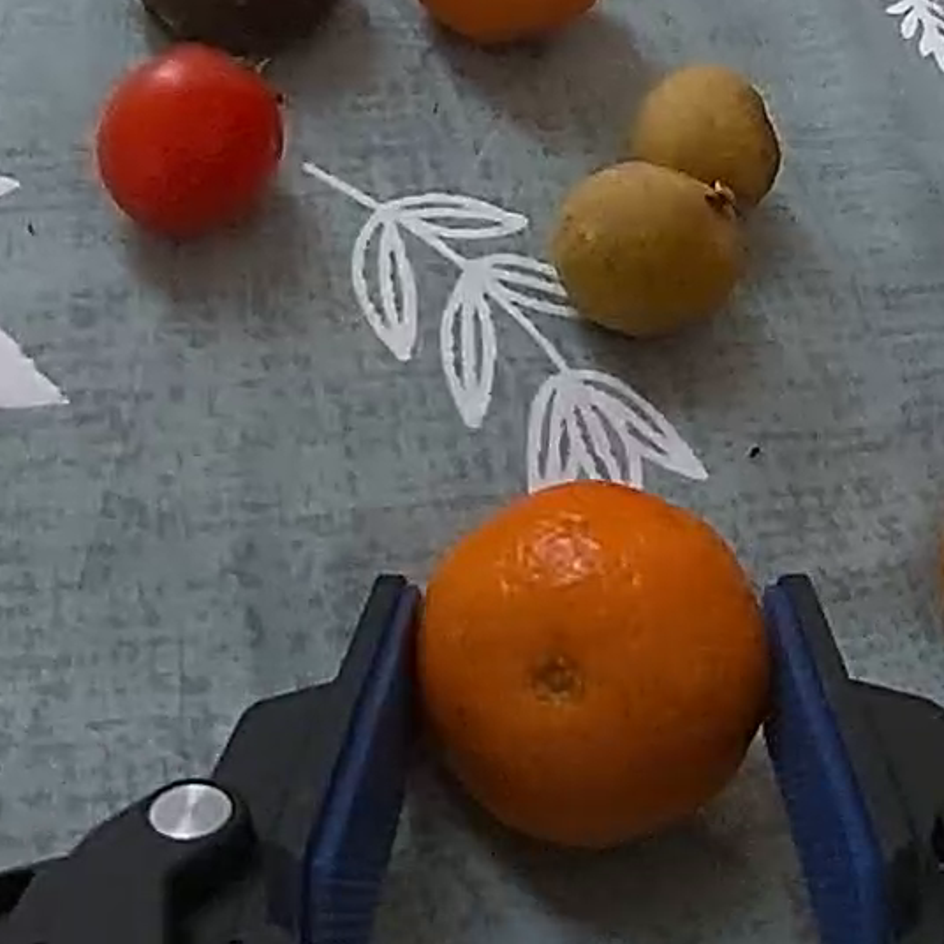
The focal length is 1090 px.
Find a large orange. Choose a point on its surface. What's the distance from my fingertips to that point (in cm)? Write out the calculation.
Where the fingertips would meet: pixel (582, 620), depth ≈ 13.1 cm
Large orange: pixel (590, 663), depth ≈ 10.2 cm
Ahead = object depth − fingertip depth = 10.2 − 13.1 = -2.9 cm
Right of the fingertips ≈ 0.1 cm
Down from the fingertips ≈ -0.3 cm
Distance = √(ahead² + right² + down²) = √((-2.9)² + 0.1² + (-0.3)²) = 2.9 cm
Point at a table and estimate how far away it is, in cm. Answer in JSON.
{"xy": [66, 453], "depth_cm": 13.0}
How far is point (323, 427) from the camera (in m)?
0.145
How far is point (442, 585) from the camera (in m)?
0.112
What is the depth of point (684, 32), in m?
0.221
